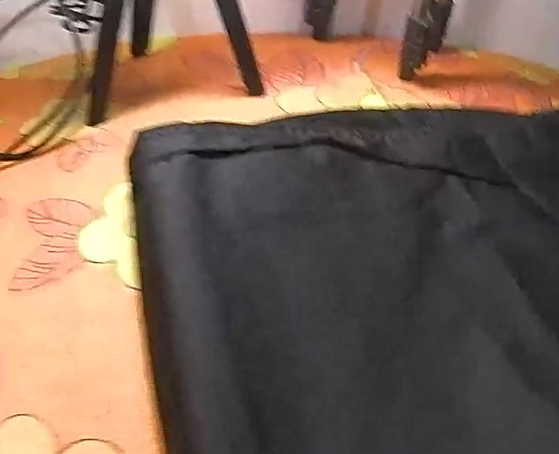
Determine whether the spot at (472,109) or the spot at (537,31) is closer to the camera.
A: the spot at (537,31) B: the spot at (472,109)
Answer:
B
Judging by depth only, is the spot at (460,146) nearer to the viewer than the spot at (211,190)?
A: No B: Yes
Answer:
A
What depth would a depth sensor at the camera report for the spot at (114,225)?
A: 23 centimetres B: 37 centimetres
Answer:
A
